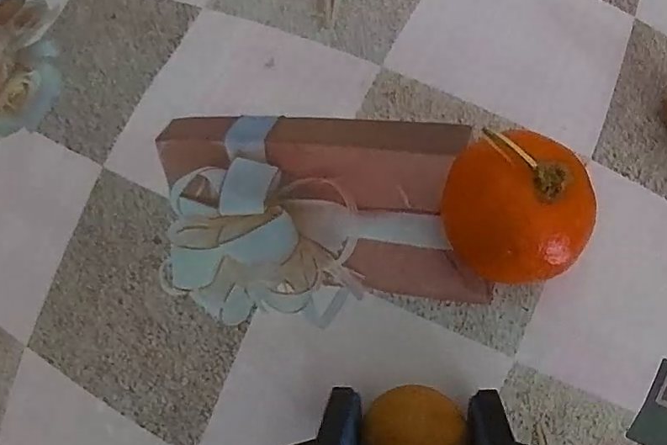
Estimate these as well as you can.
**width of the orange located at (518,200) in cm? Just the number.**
3.6

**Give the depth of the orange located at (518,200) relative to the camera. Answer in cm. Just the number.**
10.6

